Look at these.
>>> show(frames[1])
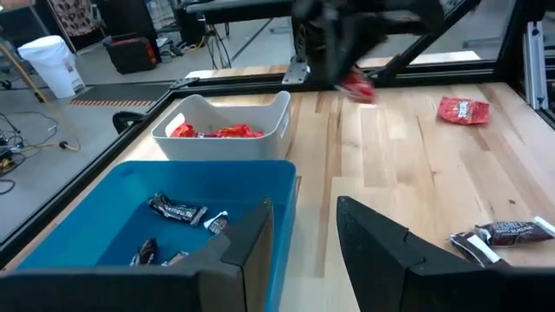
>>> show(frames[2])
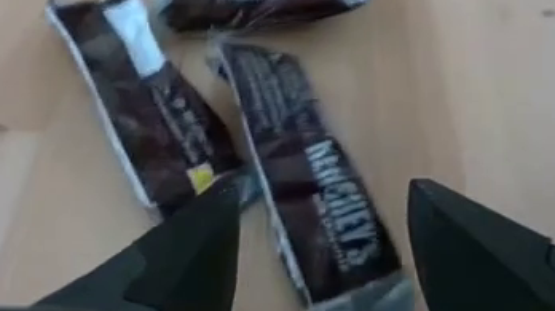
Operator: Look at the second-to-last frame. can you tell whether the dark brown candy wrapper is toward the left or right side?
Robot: right
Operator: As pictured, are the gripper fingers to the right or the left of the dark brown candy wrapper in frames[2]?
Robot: right
